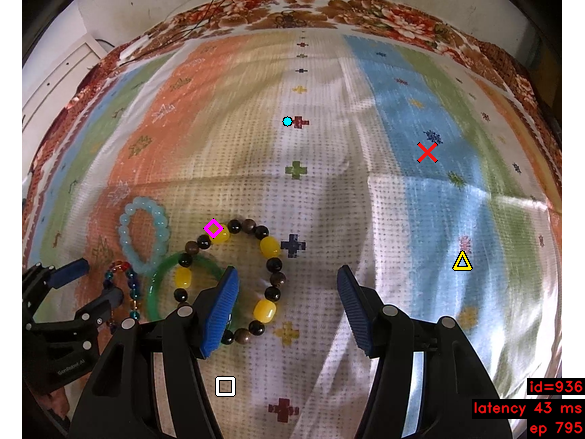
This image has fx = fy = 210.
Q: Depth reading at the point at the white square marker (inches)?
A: about 3.9 inches
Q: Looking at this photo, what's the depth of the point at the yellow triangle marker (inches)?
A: about 4.7 inches
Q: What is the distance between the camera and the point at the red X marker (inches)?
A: about 6.2 inches
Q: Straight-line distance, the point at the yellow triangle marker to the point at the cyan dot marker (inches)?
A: about 7.6 inches
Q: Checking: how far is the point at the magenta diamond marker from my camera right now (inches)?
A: about 5.1 inches
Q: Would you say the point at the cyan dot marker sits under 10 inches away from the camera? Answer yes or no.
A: yes
